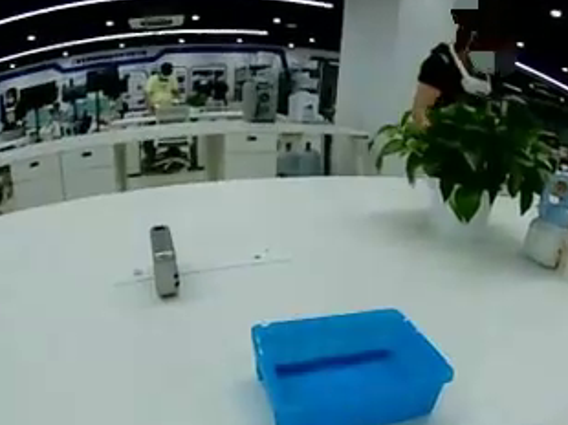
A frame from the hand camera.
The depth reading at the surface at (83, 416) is thirty centimetres.
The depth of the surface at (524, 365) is thirty-nine centimetres.
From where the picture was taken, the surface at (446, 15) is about two hundred seventy-four centimetres away.
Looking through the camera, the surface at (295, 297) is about fifty-two centimetres away.
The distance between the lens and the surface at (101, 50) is five hundred twenty-three centimetres.
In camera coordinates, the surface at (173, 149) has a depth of four hundred eighty-nine centimetres.
